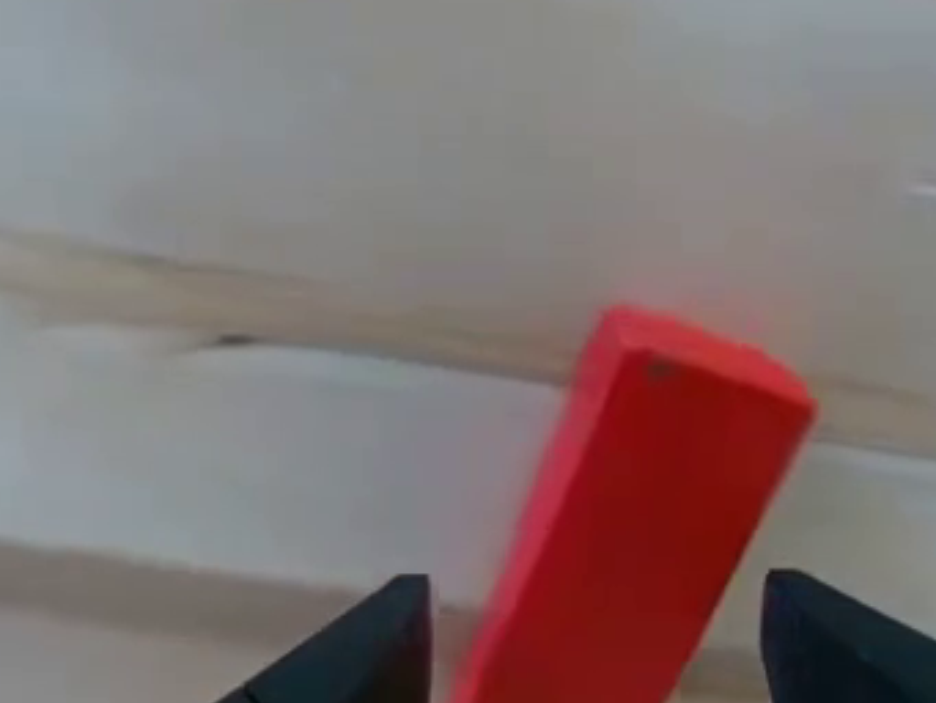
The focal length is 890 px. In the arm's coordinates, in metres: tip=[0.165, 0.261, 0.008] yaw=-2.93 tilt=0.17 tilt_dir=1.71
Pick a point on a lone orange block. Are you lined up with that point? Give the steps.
Lone orange block: pixel (621, 569)
Going straight down, the gripper lands at: (606, 577)
Error right in the image: about 0.002 m
Error up in the image: about 0.002 m
Image right, in the arm's axes = (cos(yaw), sin(yaw)) = (cos(-2.93), sin(-2.93)) = (-0.978, -0.210)
Image up, in the arm's axes = (-sin(yaw), cos(yaw)) = (0.210, -0.978)
Move = error right * image right + error up * image up = 0.002 * (-0.978, -0.210) + 0.002 * (0.210, -0.978) = (-0.002, -0.002) m
Target = tip + move = (0.165, 0.261) + (-0.002, -0.002) = (0.163, 0.259) m
Length of the move = sqrt((-0.002)^2 + (-0.002)^2) = 0.003 m
Lined up (within 0.02 m)? 0.003 < 0.02, so yes
